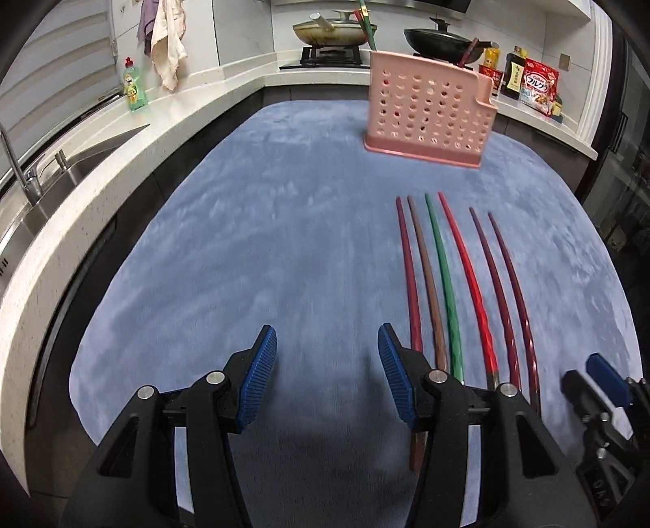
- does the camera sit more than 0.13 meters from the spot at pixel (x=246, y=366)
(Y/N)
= N
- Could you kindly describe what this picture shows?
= A wide-angle view of a kitchen shows black gripper jaws with blue pads over a blue-grey covered surface, with several coloured chopsticks and a pink perforated basket on it, and a counter with a sink, pans and food packages around it.
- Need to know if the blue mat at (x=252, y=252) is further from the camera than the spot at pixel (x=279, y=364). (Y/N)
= Y
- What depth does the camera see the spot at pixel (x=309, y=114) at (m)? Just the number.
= 0.429
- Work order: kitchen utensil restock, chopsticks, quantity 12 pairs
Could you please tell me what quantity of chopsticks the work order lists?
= The work order lists 12 pairs of chopsticks.
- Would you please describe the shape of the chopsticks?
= They are long, thin and straight, tapering towards one end.
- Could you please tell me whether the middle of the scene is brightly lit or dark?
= The middle of the scene is brightly and fairly evenly lit.
